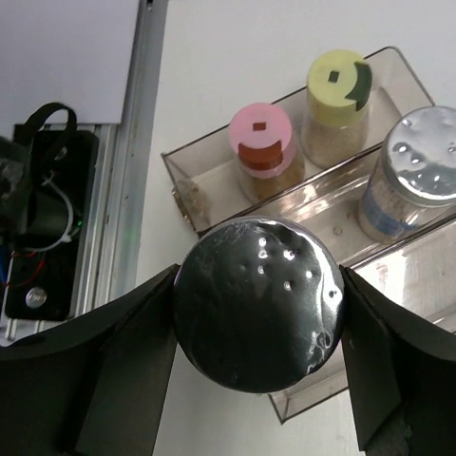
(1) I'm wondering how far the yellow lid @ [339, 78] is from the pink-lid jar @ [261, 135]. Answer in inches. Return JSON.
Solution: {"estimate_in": 2.8}
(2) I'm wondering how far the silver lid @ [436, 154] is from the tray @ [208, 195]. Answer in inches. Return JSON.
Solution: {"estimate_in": 9.1}
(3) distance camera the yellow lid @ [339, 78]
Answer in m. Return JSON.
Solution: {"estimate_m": 0.267}
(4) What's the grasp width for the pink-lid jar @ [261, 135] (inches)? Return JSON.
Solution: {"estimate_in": 1.7}
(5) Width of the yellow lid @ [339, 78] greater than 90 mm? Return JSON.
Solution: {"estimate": false}
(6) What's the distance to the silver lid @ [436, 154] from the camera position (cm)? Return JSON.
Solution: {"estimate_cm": 20.8}
